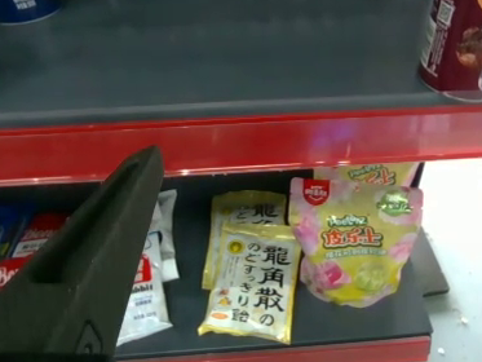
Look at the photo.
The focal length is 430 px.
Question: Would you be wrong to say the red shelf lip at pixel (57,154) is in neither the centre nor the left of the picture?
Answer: yes

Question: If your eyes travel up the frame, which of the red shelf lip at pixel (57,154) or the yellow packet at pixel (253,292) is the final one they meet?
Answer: the red shelf lip

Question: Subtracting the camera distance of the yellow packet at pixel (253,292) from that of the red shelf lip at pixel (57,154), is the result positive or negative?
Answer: negative

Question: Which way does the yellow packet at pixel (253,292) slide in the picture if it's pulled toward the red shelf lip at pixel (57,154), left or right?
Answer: left

